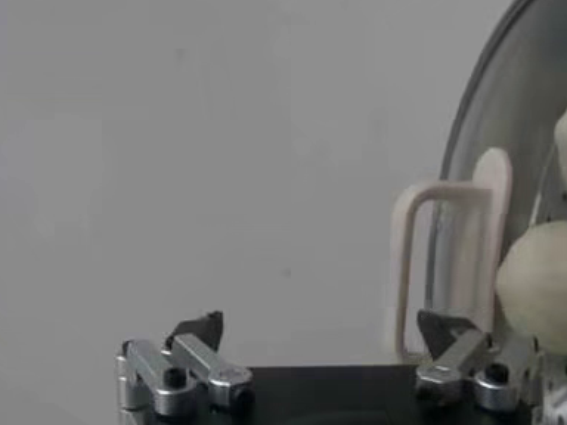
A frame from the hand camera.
> Is it more than 79 cm from the camera to the handle seen at column 446, row 263?
(A) No
(B) Yes
A
> What's the depth of the spot at column 39, row 127 in this frame?
(A) 9 cm
(B) 30 cm
(C) 53 cm
(D) 17 cm
C
> Could you check if the spot at column 437, row 300 is closer to the camera than 70 cm?
(A) No
(B) Yes
B
> Q: distance between the spot at column 39, row 127 and the handle seen at column 446, row 263?
(A) 45 cm
(B) 21 cm
A
> From this vantage point, how far off is the spot at column 92, row 58?
(A) 110 cm
(B) 53 cm
(C) 12 cm
(D) 25 cm
B
